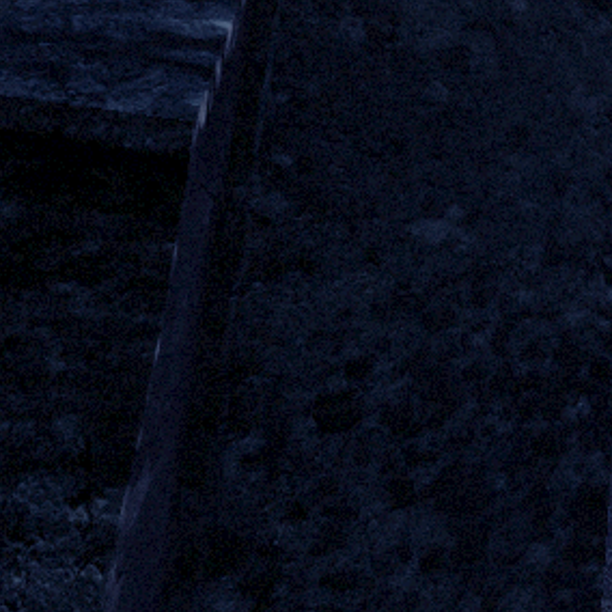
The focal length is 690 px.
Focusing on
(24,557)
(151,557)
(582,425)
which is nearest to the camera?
(24,557)

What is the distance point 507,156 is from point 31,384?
2908 millimetres

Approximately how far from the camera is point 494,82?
3744 millimetres

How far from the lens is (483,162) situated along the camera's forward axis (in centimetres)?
374

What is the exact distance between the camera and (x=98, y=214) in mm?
1897

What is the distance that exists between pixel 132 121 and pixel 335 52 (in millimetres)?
1637

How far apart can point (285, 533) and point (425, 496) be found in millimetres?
829

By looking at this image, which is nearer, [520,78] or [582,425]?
[520,78]

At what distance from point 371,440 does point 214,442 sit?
832mm

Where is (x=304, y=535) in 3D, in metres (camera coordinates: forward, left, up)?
(3.30, -0.02, -1.00)

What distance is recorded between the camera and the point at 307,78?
3.09 metres

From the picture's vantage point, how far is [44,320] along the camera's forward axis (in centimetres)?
189

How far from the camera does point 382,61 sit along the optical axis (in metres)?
3.31

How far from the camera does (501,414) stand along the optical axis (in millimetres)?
3953

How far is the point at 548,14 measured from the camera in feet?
13.0

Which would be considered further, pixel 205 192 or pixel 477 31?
pixel 477 31

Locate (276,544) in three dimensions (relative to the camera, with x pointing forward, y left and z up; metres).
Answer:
(3.22, 0.11, -1.01)

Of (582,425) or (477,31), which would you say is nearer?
(477,31)

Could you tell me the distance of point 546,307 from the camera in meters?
4.11

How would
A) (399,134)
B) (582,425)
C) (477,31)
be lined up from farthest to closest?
(582,425), (477,31), (399,134)

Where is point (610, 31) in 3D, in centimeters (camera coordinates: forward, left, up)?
(430, -208, 187)

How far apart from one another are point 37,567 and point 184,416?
3.13 feet

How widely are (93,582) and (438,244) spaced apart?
7.69ft
